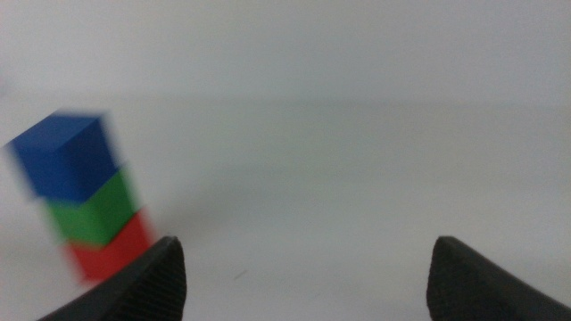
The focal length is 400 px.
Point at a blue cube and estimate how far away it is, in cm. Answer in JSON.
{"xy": [62, 152], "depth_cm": 28.8}
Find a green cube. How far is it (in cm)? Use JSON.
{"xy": [90, 222], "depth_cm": 32.7}
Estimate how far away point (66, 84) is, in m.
0.77
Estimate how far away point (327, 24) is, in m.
0.56
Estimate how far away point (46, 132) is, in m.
0.30
